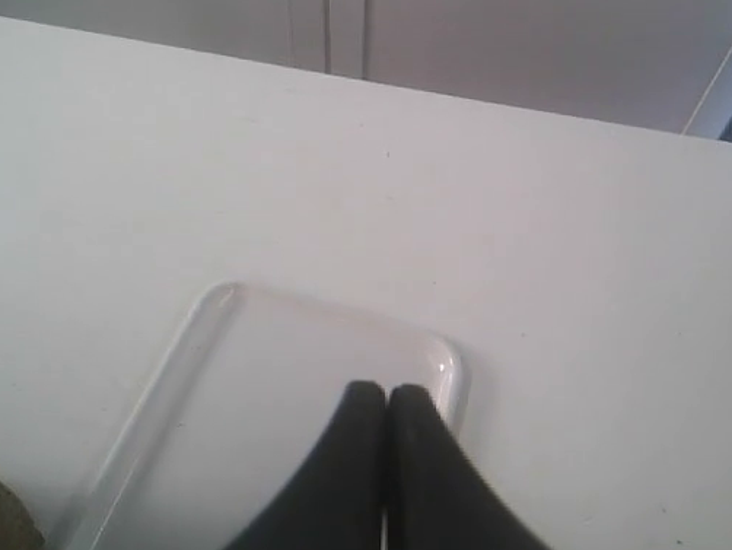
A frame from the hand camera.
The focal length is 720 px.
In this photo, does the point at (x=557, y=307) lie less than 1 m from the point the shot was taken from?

Yes

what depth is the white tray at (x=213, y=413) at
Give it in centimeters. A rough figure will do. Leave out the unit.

48

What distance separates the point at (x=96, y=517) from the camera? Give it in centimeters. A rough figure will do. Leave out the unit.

44

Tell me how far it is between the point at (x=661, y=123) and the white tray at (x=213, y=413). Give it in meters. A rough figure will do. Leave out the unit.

0.71

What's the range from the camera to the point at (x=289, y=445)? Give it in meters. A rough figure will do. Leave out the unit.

0.47

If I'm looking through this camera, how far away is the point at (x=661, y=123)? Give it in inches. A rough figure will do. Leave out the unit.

36

